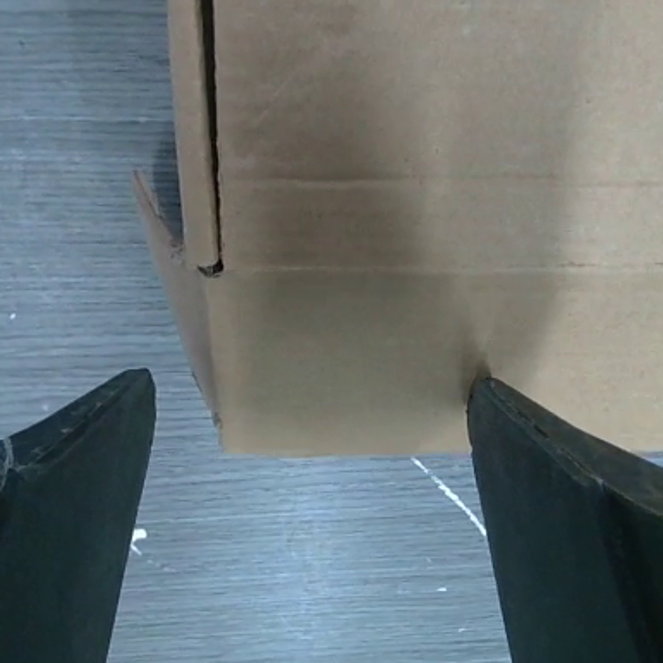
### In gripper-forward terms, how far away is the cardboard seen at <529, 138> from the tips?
18 mm.

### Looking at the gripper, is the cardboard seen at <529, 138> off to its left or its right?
Right.

